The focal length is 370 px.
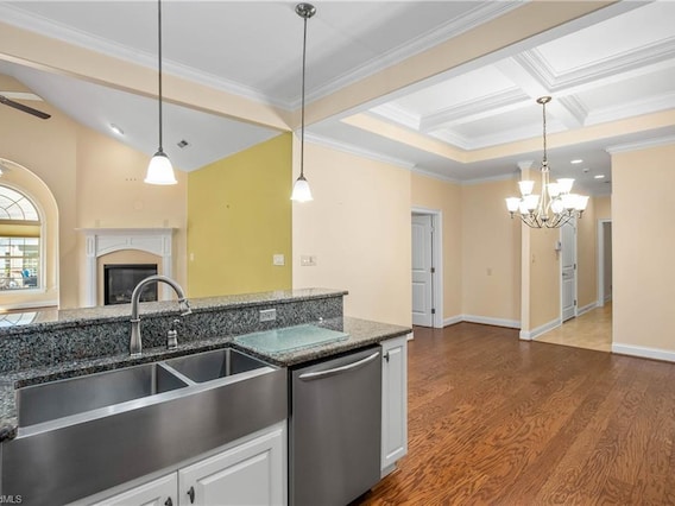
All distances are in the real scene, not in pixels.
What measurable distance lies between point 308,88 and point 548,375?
384 centimetres

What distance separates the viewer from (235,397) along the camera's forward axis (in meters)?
1.51

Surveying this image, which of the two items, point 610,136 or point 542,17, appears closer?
point 542,17

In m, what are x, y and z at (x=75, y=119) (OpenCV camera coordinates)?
(-4.87, -2.49, 7.06)

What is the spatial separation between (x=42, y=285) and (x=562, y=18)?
8.85 meters

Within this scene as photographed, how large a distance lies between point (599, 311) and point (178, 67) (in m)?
8.60

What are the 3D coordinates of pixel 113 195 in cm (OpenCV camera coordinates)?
(-440, -113, 743)

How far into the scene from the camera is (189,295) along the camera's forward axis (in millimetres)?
6792

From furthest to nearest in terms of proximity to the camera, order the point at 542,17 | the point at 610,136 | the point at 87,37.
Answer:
the point at 610,136 > the point at 87,37 > the point at 542,17

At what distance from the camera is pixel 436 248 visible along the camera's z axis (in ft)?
20.5

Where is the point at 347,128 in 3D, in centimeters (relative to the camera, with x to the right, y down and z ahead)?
(11, -131, 390)

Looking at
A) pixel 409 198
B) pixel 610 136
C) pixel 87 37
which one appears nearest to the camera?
pixel 87 37

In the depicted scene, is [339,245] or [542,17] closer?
[542,17]

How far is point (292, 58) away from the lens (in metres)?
2.96

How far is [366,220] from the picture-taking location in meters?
4.80

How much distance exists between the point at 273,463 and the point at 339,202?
323 cm

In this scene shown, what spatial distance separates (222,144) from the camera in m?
5.03

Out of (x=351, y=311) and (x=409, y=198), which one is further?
(x=409, y=198)

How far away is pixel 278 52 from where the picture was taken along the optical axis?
2874 mm

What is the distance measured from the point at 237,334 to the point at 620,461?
8.42 ft

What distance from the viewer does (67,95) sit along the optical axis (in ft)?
19.1

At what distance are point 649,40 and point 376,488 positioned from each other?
3.73m

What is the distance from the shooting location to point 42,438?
111 cm
